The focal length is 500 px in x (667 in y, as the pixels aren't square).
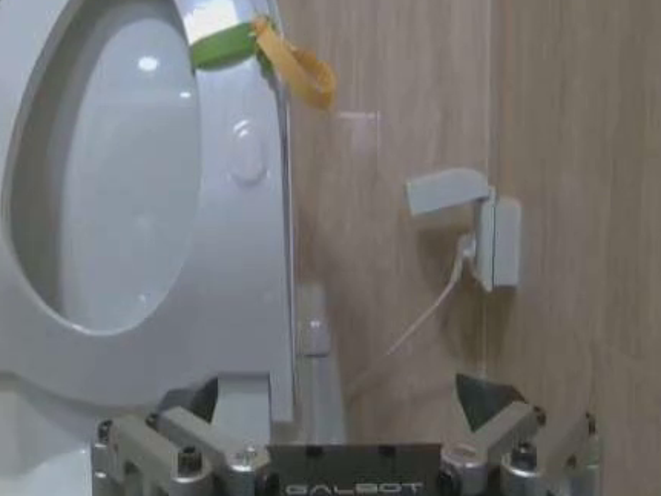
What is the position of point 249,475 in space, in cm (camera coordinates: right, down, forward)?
(-1.9, 4.0, 11.8)

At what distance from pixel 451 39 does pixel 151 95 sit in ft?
1.658

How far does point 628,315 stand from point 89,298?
530mm

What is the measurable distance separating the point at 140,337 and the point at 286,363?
140 millimetres

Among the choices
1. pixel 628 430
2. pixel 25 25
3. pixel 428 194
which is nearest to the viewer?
pixel 628 430

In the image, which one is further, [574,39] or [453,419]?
[453,419]

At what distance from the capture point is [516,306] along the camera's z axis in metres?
0.694

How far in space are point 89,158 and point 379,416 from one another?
534 mm

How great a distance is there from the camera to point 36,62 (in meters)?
0.522

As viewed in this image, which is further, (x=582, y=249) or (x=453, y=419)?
(x=453, y=419)

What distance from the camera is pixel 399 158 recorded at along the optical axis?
0.841m

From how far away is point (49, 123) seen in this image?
0.545 m

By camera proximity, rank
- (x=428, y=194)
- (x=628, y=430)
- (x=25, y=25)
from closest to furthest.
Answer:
(x=628, y=430) → (x=25, y=25) → (x=428, y=194)

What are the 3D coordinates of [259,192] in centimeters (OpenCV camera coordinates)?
(-6.7, -4.0, 46.6)

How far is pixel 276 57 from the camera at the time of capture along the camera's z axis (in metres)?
0.466

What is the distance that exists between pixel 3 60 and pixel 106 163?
0.131 meters

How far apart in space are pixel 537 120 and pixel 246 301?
41.5 cm

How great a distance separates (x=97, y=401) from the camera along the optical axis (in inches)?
18.74

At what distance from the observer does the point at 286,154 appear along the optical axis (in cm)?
47.7

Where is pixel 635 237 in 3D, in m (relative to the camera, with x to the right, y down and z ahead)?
(0.259, -0.007, 0.427)

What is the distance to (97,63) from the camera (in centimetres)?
56.4

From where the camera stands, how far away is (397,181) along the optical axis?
2.769 feet

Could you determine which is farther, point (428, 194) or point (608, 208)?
point (428, 194)
